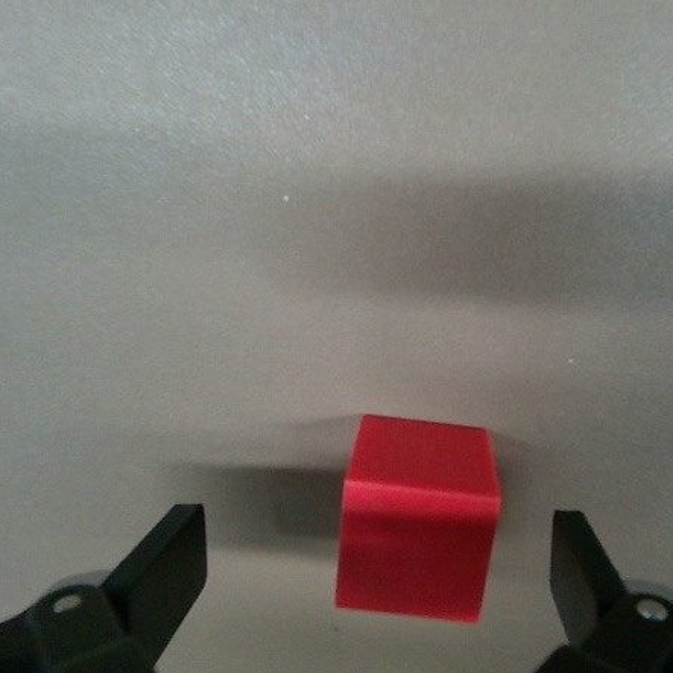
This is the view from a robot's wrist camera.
| the red cube located at [420, 514] width, estimated | 3.3 centimetres |
